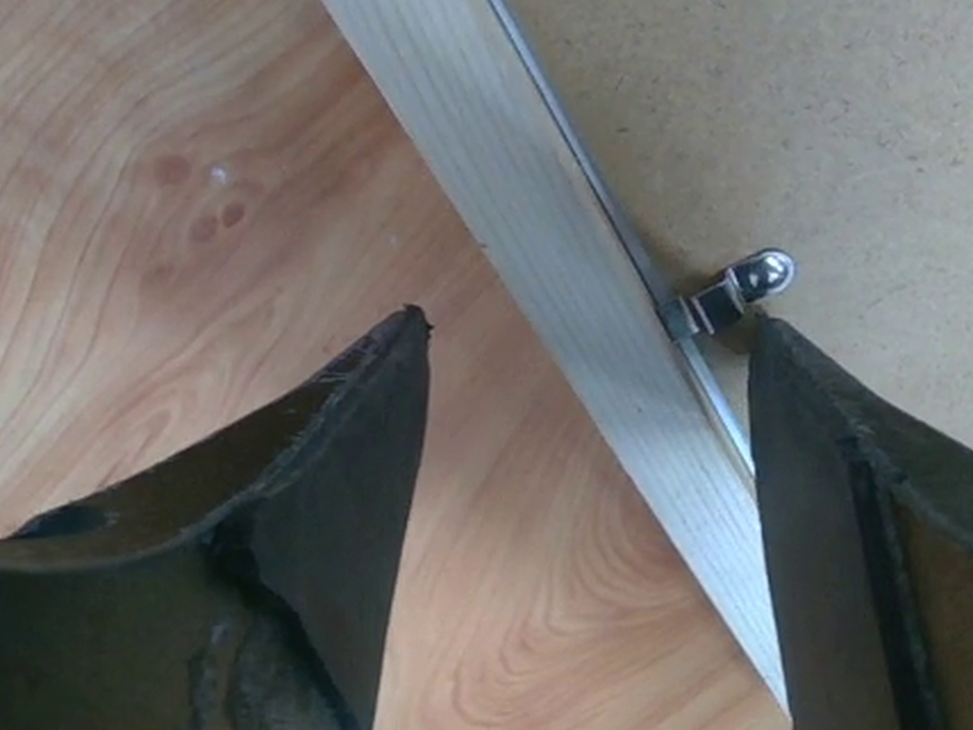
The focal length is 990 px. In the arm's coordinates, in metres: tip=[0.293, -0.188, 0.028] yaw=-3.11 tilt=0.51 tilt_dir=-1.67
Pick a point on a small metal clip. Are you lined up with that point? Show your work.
Small metal clip: pixel (701, 312)
Going straight down, the gripper lands at: (585, 335)
Error right in the image ≈ 0.019 m
Error up in the image ≈ -0.001 m
Image right, in the arm's axes = (cos(yaw), sin(yaw)) = (cos(-3.11), sin(-3.11)) = (-1.000, -0.032)
Image up, in the arm's axes = (-sin(yaw), cos(yaw)) = (0.032, -1.000)
Move = error right × image right + error up × image up = 0.019 × (-1.000, -0.032) + (-0.001) × (0.032, -1.000) = (-0.019, 0.000) m
Goal = tip + move = (0.293, -0.188) + (-0.019, 0.000) = (0.274, -0.188) m
Distance to move = √((-0.019)² + 0.000²) = 0.019 m
Lined up (within 0.02 m)? 0.019 < 0.02, so yes
